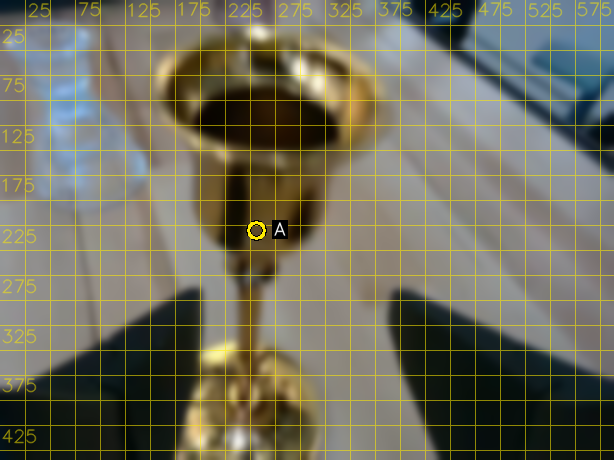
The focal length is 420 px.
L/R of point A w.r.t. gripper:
left
